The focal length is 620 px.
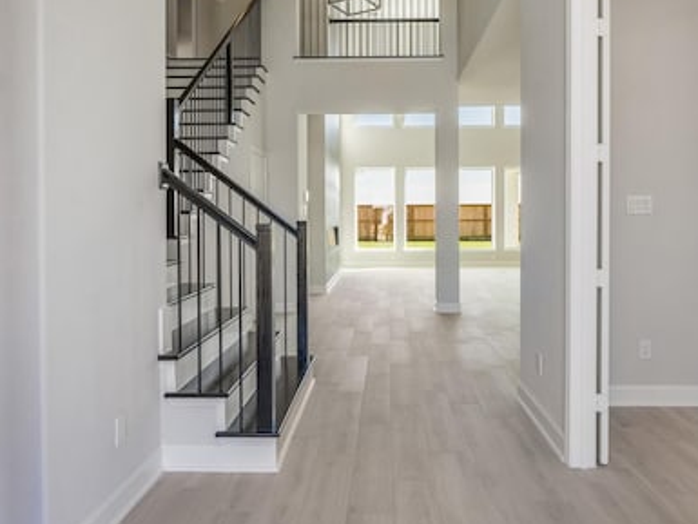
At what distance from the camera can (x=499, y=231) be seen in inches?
566

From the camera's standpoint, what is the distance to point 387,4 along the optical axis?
11.0 m

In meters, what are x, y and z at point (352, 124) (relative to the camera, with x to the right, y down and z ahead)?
(0.09, -3.16, 13.95)

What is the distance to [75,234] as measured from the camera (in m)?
2.26

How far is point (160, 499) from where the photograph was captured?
2.82m

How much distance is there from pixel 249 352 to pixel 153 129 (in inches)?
66.2

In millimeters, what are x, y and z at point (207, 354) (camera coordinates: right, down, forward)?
(-826, 537, 3713)

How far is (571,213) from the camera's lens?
3.01 meters

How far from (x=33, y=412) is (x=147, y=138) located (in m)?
1.35

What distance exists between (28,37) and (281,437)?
2.21 metres

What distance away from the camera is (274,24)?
7956 millimetres

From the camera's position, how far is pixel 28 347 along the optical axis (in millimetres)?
2069

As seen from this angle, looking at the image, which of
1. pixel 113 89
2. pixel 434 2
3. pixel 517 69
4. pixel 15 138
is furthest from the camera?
pixel 434 2

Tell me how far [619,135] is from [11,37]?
3.39 m

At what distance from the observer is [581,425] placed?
305cm

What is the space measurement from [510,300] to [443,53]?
3.64m

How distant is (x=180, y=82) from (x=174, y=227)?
451 cm

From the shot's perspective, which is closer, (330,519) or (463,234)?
(330,519)

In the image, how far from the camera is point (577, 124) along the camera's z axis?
295 centimetres

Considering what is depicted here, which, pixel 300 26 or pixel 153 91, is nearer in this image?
pixel 153 91

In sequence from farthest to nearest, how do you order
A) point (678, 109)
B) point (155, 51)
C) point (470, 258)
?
point (470, 258) → point (678, 109) → point (155, 51)

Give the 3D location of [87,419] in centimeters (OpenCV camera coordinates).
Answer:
(-97, 58, 238)

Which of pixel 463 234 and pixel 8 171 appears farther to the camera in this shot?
pixel 463 234
